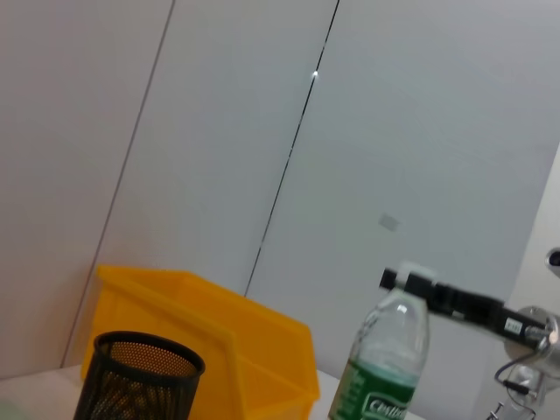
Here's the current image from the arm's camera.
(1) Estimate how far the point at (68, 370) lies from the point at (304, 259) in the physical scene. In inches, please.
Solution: 17.7
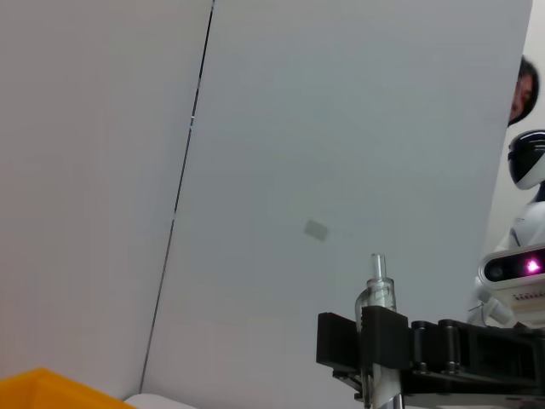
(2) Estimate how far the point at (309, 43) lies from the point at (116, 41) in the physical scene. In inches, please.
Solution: 10.5
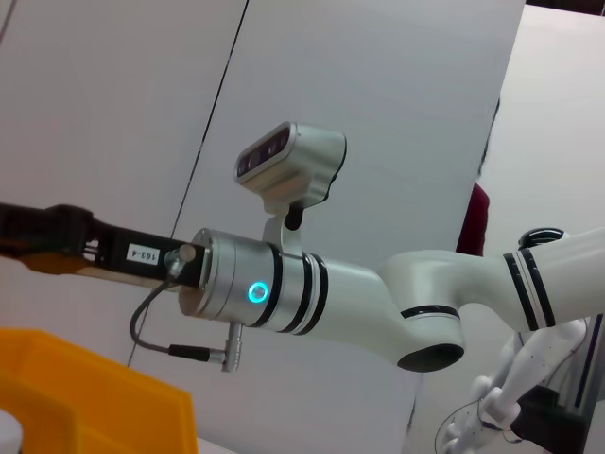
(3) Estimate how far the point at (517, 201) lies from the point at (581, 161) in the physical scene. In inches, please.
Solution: 11.0
